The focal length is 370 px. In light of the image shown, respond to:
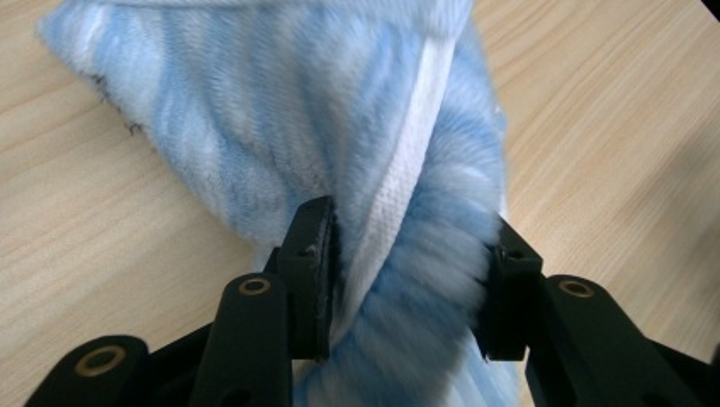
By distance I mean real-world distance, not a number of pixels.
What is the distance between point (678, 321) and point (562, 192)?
0.094m

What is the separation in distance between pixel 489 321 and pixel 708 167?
9.73 inches

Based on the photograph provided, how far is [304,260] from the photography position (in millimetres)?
73

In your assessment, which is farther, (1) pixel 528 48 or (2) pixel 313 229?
(1) pixel 528 48

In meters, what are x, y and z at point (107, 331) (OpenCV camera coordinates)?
(-0.093, 0.048, 0.136)

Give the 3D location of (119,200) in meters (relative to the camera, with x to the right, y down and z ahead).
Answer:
(-0.095, -0.001, 0.146)

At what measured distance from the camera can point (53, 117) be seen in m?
0.146

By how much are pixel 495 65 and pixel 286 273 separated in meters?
0.184

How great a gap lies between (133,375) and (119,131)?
0.430ft

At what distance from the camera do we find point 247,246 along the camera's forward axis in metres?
0.153

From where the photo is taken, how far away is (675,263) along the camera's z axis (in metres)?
0.205

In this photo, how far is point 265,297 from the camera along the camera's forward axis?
66mm

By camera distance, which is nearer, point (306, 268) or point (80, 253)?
point (306, 268)

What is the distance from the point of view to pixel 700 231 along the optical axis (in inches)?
8.46

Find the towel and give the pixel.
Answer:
(374, 170)

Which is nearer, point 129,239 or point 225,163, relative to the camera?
point 225,163

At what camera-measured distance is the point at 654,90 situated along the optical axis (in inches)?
9.06

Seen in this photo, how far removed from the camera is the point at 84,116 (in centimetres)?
14.9
